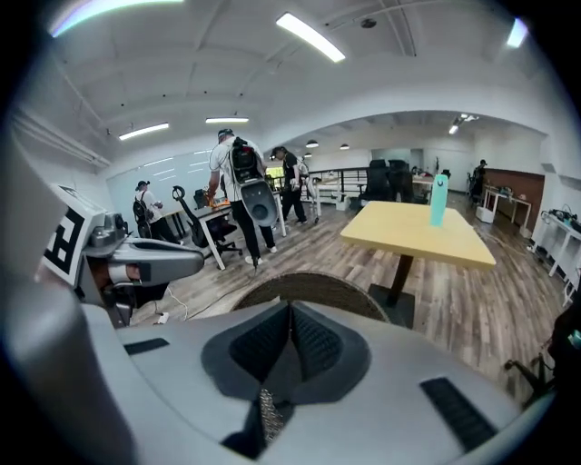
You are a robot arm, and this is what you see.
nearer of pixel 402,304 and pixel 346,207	pixel 402,304
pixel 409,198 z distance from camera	1.70 m
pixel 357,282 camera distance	1.19 m
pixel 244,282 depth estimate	1.43 m
